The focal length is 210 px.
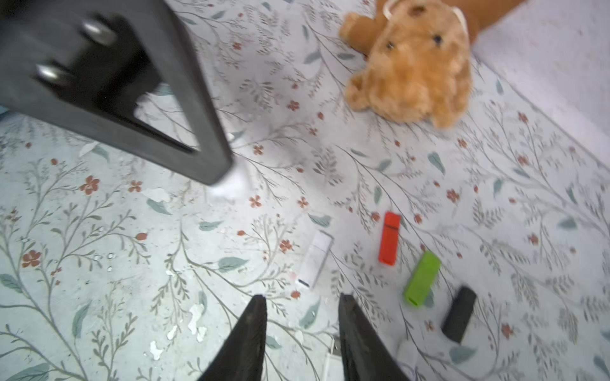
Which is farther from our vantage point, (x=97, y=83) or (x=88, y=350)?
(x=88, y=350)

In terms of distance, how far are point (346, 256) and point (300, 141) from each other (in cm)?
14.3

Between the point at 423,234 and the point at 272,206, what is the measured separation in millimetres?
181

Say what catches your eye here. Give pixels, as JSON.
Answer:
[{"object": "white block", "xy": [232, 181]}]

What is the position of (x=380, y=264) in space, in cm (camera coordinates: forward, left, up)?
(23.7, -8.7, -8.1)

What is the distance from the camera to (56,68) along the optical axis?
0.07m

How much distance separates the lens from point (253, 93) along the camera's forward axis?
29.4cm

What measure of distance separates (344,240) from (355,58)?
0.864ft

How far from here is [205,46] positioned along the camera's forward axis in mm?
312

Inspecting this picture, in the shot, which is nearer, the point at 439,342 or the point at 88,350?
the point at 88,350

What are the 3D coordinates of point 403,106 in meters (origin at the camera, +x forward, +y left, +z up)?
(0.248, -0.117, 0.087)

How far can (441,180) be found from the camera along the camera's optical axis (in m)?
0.28

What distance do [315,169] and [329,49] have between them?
197 mm

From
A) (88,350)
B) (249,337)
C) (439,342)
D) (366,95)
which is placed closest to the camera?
(249,337)

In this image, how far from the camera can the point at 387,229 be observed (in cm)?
24.3

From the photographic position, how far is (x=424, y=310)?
0.23m

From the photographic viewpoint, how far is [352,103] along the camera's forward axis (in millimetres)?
287

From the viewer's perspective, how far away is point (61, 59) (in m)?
0.07
